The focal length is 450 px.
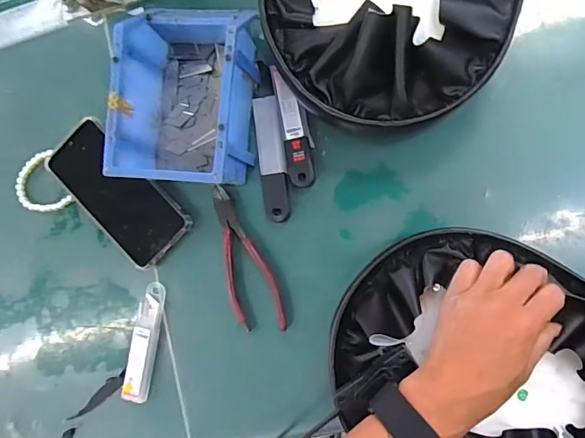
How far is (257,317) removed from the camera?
1.563ft

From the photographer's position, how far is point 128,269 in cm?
51.8

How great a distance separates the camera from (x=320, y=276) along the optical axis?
468 millimetres

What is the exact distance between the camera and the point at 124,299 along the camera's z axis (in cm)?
52.8

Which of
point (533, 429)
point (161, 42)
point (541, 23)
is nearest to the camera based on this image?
point (533, 429)

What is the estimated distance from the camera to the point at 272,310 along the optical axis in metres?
0.47

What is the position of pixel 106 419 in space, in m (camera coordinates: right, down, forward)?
(-0.198, 0.221, 0.522)

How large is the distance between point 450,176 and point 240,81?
22.8 cm

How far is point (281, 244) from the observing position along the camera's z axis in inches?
18.72

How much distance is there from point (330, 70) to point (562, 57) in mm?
225

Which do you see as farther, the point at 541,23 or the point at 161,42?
the point at 161,42

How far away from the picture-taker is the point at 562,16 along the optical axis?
0.41 m

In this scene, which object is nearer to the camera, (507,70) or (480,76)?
(480,76)

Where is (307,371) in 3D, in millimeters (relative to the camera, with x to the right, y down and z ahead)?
(17, 158, 463)

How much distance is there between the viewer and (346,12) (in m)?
0.42

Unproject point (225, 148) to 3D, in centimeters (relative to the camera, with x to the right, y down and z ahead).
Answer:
(-5.7, -6.3, 42.9)

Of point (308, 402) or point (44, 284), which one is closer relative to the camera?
point (308, 402)

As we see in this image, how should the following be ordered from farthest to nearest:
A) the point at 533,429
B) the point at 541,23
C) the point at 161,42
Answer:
the point at 161,42, the point at 541,23, the point at 533,429

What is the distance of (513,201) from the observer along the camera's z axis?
41.9cm

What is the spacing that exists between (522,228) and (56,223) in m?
0.51

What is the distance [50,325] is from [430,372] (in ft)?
1.45

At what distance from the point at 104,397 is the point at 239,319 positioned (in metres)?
0.19

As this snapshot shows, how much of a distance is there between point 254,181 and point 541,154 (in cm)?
29.0
